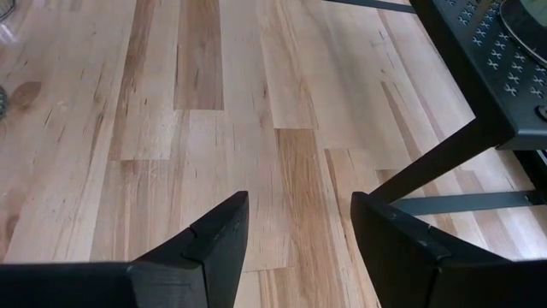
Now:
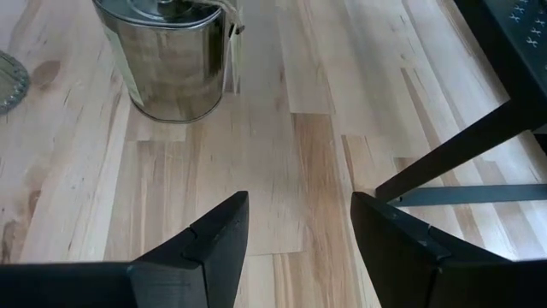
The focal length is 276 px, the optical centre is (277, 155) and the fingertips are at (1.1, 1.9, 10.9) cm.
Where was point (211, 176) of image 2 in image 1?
[195, 193]
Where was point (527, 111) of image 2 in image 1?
[496, 126]
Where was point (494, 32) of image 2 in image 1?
[458, 54]
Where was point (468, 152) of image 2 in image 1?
[449, 163]
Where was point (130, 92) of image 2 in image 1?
[113, 112]
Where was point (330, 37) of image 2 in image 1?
[312, 53]
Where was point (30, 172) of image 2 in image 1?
[8, 196]
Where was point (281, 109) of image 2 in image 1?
[265, 124]
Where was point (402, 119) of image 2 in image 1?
[383, 131]
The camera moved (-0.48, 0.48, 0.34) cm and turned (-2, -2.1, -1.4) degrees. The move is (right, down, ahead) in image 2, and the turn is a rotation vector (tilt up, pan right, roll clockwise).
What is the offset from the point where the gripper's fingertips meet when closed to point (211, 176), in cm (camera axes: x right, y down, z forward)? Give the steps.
Same point in image 1: (195, 193)
Lens distortion: small
Without the rotation = (195, 193) rotated by (2, 2.1, 1.4) degrees = (205, 181)
Disparity in x = 205 - 211 = -6 px, too small to triangulate
Estimated depth ≈ 20.8 cm
Right of the camera = (x - centre x) · depth / focal length = (211 - 277) · 20.8 / 276 = -5.0 cm
Down from the camera = (y - centre y) · depth / focal length = (176 - 155) · 20.8 / 276 = 1.6 cm
From the fingertips = (right, down, depth) - fingertips = (-5.0, 1.6, 20.8) - (1.1, 1.9, 10.9) = (-6.1, -0.3, 9.9) cm
If I closed now, would that point be between the fingertips? no
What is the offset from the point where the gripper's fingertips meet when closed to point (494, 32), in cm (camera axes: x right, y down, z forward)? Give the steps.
Same point in image 1: (458, 54)
Lens distortion: small
Without the rotation = (458, 54) rotated by (2, 2.1, 1.4) degrees = (478, 45)
Disparity in x = 478 - 494 = -16 px
Pixels from centre = 478 - 277 = 201 px
Depth = (focal length · move right - pixels from centre · move ahead) / disparity = (276 · (-0.48) - 201 · 0.34) / (-16) = (-132.48 - 68.34) / (-16) = -200.82 / (-16) = 12.6 cm
Right of the camera ≈ 10.1 cm
Down from the camera ≈ -5.7 cm
From the fingertips = (right, down, depth) - fingertips = (10.1, -5.7, 12.6) - (1.1, 1.9, 10.9) = (9.0, -7.6, 1.7) cm
If I closed now, would that point be between the fingertips? no
